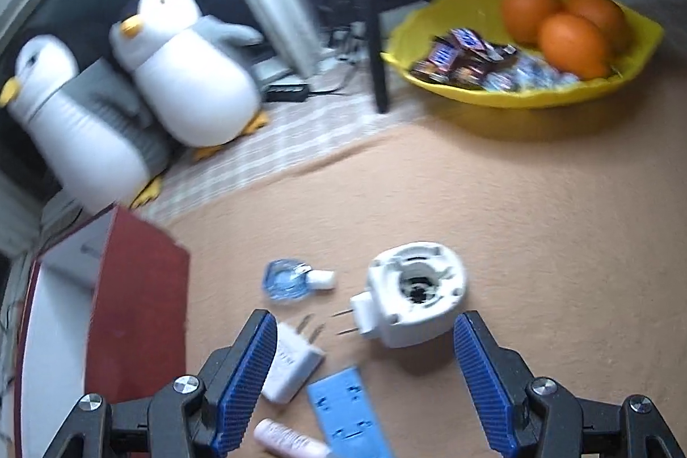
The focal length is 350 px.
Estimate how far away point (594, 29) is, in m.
0.230
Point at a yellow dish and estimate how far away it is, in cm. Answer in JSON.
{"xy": [474, 7], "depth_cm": 33.5}
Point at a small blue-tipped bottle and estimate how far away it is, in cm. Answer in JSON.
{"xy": [288, 278], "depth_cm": 26.0}
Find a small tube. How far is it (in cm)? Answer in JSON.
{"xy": [307, 452], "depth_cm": 18.5}
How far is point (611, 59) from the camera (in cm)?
24.0
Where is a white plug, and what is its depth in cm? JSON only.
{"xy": [298, 357], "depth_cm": 21.7}
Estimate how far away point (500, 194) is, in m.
0.254
